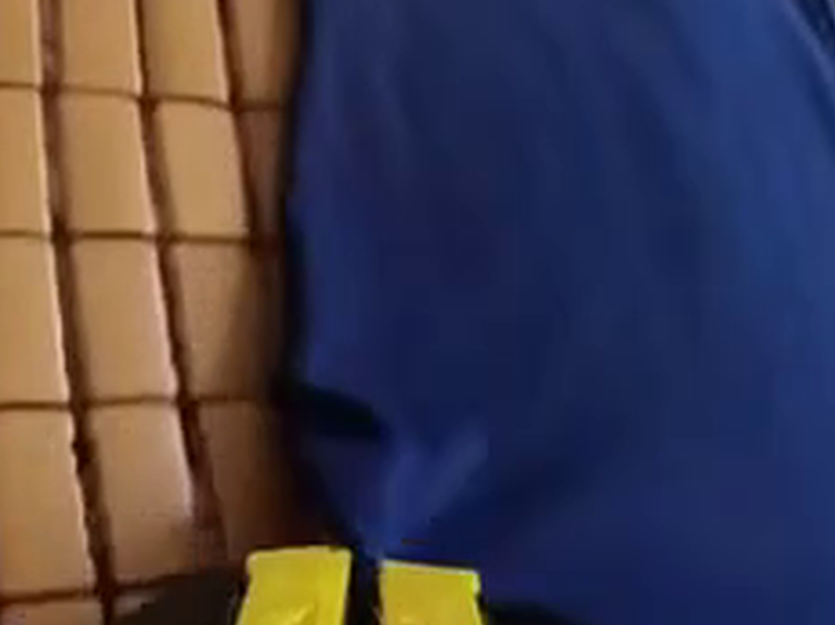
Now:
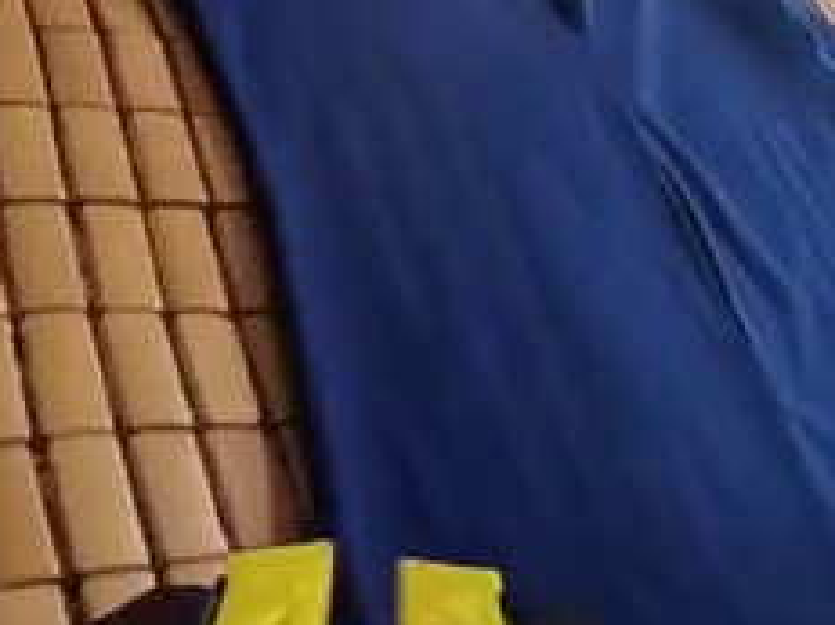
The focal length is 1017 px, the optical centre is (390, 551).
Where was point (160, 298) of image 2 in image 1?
[140, 80]
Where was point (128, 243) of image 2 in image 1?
[107, 14]
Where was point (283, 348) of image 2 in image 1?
[294, 151]
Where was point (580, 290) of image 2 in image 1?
[682, 124]
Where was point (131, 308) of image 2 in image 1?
[98, 91]
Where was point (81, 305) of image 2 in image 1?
[36, 82]
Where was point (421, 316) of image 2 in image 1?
[474, 128]
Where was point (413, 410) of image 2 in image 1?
[448, 240]
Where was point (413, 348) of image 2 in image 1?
[459, 166]
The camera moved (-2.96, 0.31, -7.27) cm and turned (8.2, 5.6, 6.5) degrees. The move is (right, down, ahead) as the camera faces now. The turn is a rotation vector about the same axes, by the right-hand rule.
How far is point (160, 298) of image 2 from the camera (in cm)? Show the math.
In image 1: (140, 80)
Lens distortion: too large to triangulate
Depth ≈ 34.9 cm
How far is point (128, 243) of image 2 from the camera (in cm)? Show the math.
In image 1: (107, 14)
Lens distortion: too large to triangulate
Depth ≈ 34.7 cm
